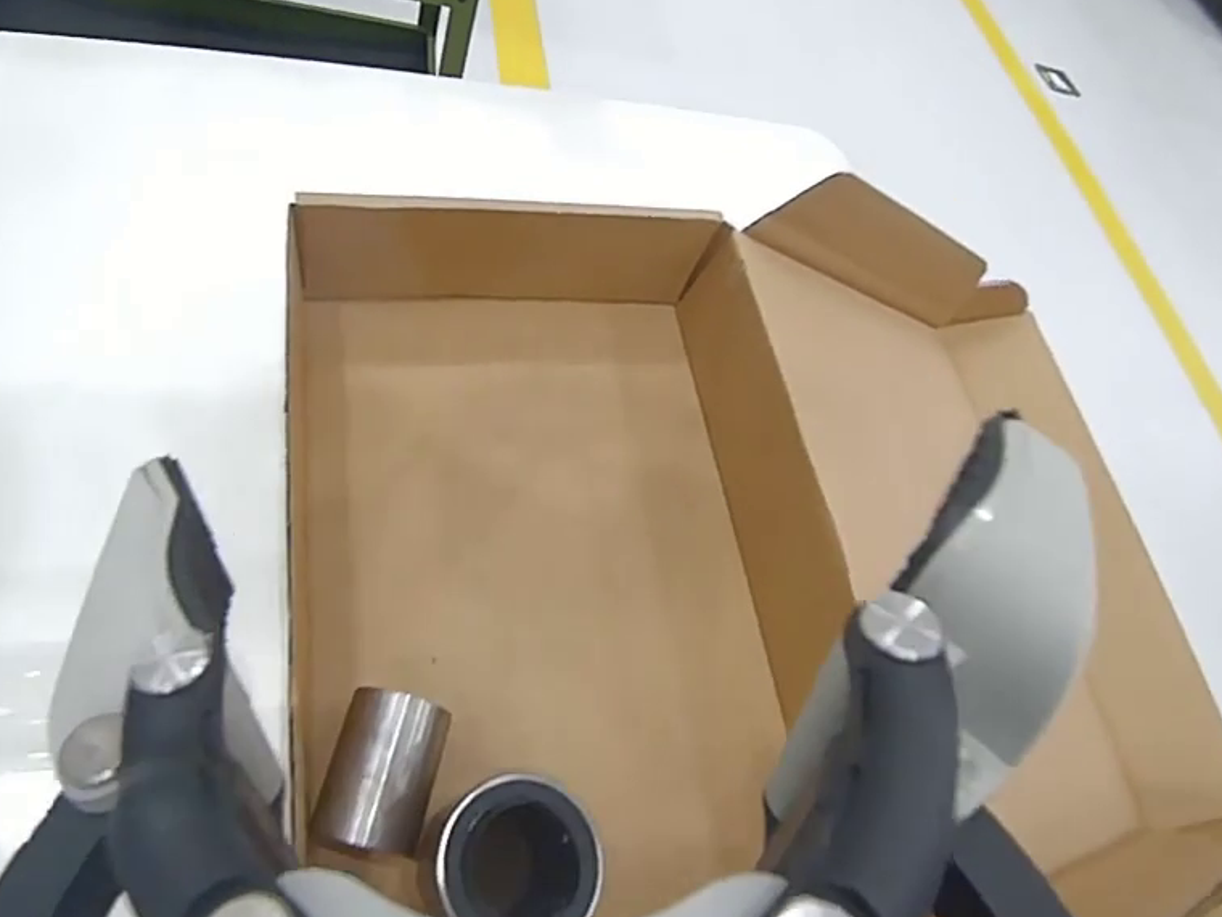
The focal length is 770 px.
> Is the short steel sleeve near (385, 768)'s width under 0.01 meters?
no
